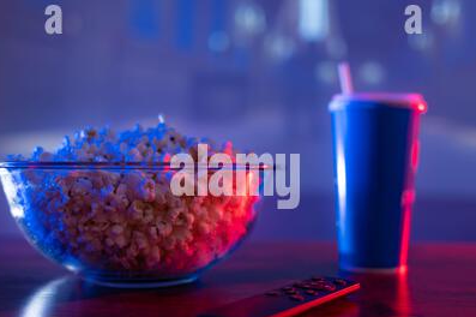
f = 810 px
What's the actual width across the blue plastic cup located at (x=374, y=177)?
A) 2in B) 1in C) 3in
C)
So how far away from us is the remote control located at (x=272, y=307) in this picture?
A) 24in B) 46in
A)
